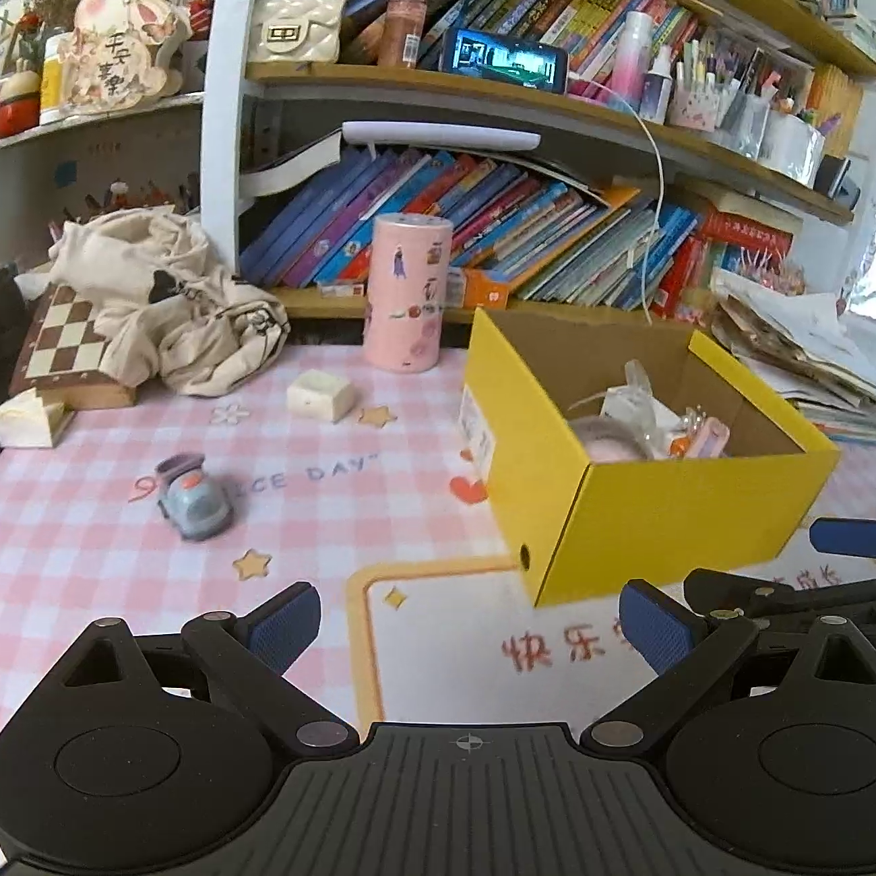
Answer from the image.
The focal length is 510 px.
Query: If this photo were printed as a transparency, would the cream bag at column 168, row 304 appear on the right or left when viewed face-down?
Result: Right.
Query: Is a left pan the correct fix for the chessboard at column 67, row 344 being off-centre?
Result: Yes.
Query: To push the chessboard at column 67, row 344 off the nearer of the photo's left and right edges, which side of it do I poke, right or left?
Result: Right.
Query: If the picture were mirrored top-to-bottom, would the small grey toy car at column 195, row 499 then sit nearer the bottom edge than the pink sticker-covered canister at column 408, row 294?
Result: No.
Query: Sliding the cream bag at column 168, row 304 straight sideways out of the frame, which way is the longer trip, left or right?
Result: Right.
